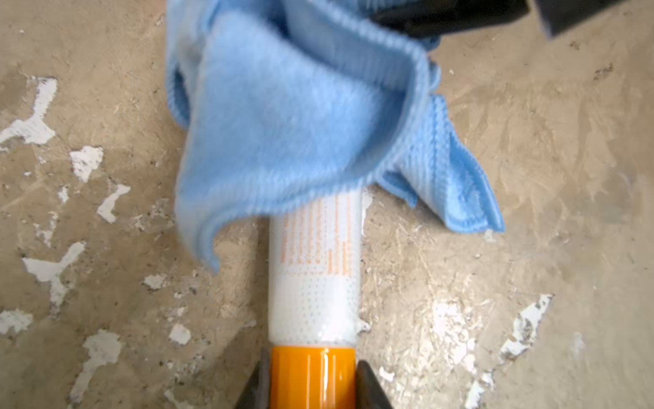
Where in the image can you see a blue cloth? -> (x=290, y=120)
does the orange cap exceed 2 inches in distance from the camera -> yep
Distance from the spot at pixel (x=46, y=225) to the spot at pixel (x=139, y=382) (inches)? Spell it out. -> three inches
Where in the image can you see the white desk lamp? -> not in the image
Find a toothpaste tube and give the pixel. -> (x=315, y=284)
